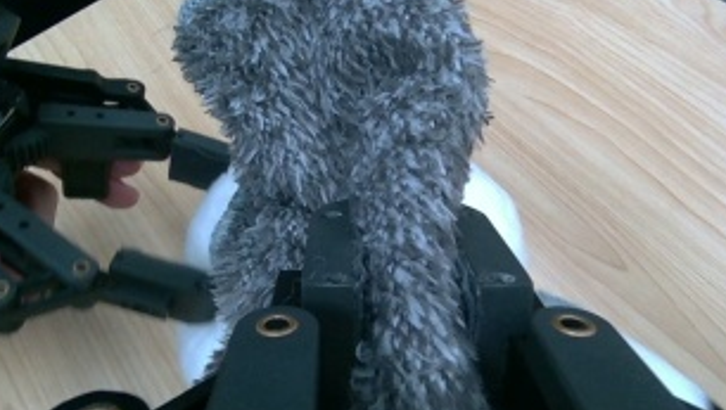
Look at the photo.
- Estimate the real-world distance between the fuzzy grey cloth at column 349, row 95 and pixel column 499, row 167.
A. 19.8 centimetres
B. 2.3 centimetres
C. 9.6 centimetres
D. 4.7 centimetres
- A.
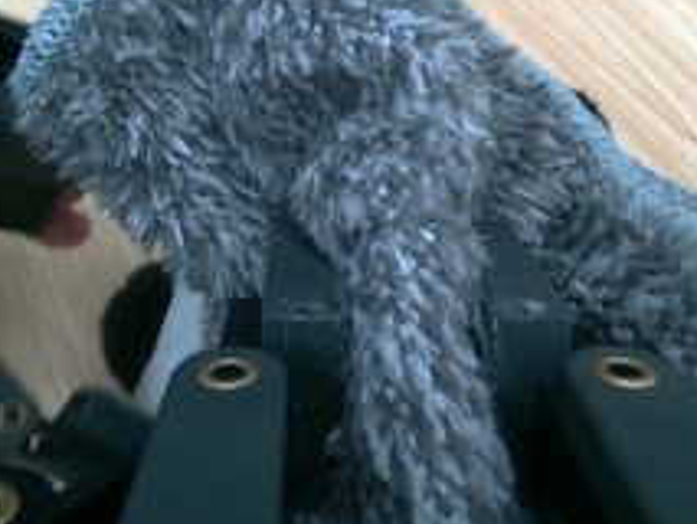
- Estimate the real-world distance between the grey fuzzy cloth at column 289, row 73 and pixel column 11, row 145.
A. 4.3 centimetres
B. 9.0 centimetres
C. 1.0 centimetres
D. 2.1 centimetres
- B.
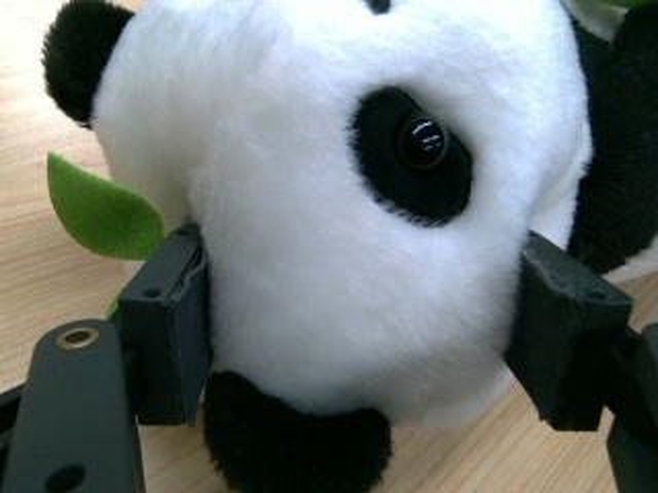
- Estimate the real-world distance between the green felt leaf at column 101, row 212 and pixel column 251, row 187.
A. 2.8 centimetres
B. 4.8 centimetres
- B.
